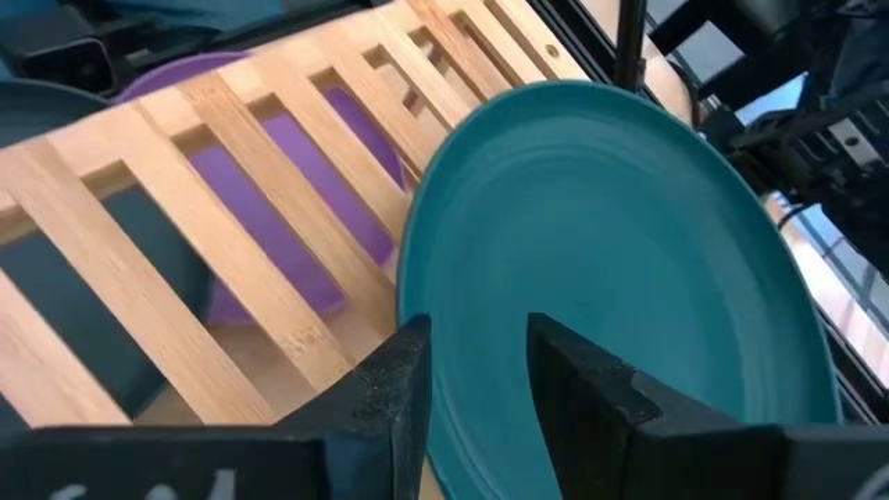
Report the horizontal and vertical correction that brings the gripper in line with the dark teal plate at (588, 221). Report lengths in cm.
Move 5.0 centimetres right and 0.1 centimetres up to align with the dark teal plate at (588, 221).

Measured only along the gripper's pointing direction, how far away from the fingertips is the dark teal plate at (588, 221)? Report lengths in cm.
Something like 8.4 centimetres.

